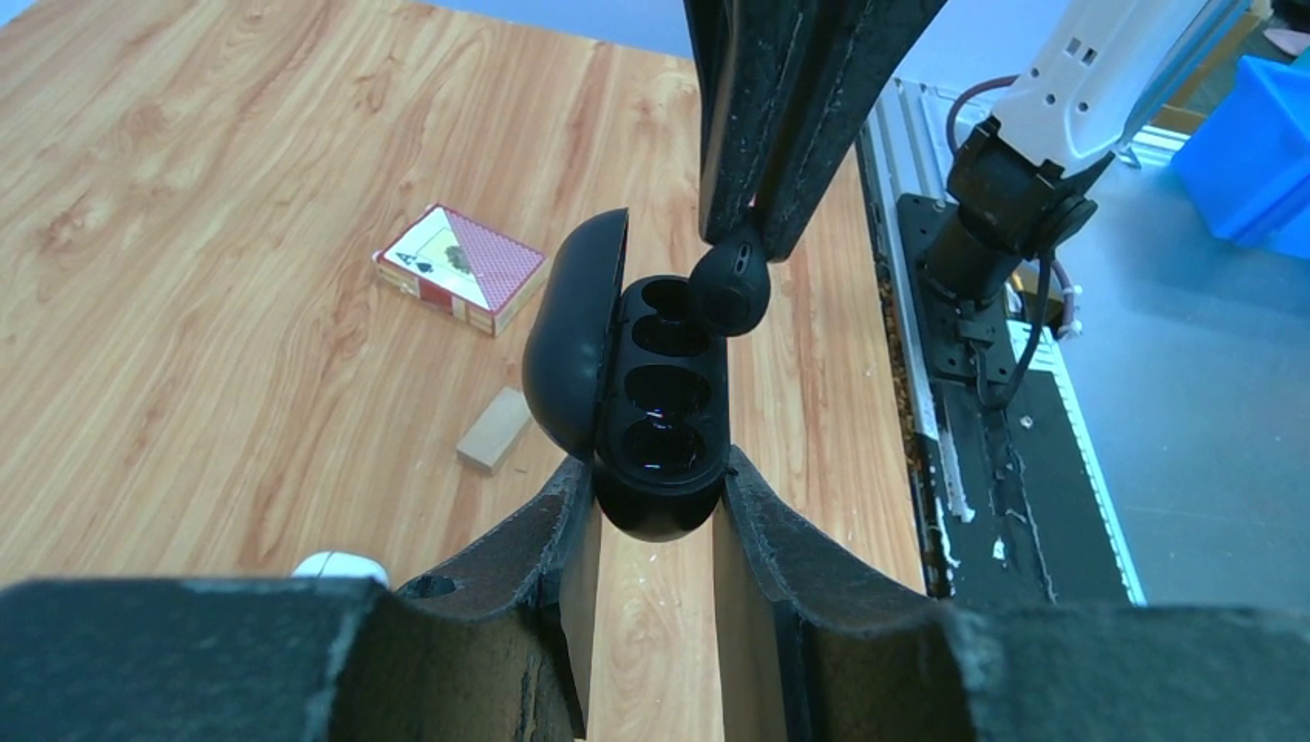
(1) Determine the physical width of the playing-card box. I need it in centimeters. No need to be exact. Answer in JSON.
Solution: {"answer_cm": 9}
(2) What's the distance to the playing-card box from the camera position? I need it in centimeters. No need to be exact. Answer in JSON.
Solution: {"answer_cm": 43}
